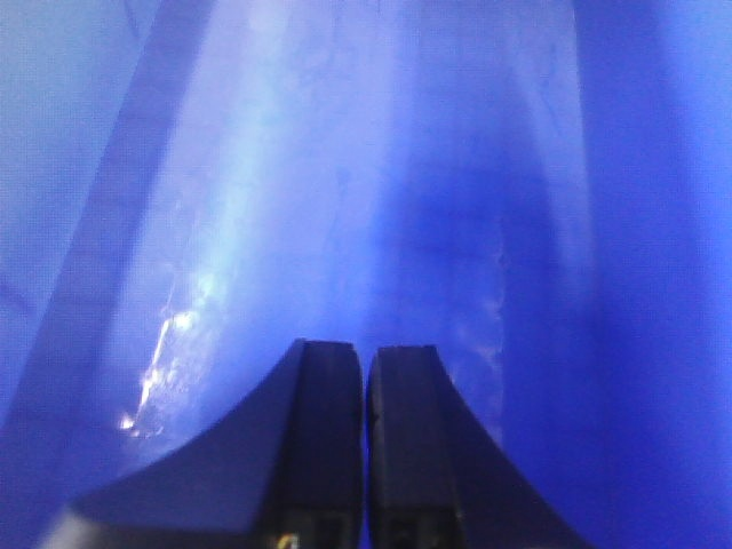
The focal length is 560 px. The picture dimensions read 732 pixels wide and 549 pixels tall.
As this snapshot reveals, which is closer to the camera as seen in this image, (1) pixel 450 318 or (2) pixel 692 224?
(2) pixel 692 224

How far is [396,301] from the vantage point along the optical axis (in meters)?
0.327

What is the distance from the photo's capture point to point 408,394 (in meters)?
0.090

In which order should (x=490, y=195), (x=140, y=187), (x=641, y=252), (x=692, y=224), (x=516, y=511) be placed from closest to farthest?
(x=516, y=511) → (x=692, y=224) → (x=641, y=252) → (x=140, y=187) → (x=490, y=195)

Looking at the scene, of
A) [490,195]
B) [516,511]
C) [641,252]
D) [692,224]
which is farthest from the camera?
[490,195]

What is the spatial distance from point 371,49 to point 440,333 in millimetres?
213

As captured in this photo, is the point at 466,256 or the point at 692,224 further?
the point at 466,256

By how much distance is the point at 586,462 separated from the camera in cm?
30.3

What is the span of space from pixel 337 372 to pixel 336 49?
1.133 feet

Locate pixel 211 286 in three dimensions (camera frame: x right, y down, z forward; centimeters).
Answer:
(-7.9, 2.1, 31.6)

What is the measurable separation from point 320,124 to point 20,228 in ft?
0.611

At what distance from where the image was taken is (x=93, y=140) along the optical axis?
328 millimetres

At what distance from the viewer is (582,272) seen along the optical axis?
35.2cm

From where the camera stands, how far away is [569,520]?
11.43 inches

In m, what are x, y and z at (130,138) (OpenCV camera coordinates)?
(-0.136, -0.067, 0.348)

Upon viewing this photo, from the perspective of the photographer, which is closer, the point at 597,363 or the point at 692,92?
the point at 692,92

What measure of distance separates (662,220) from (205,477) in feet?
0.953

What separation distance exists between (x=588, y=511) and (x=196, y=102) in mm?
328

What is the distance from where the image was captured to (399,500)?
0.068 meters

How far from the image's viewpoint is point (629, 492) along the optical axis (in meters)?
0.284

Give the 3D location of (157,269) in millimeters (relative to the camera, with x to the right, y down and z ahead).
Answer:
(-109, 12, 316)

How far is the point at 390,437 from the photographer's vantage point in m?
0.079

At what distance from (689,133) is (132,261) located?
29.8cm
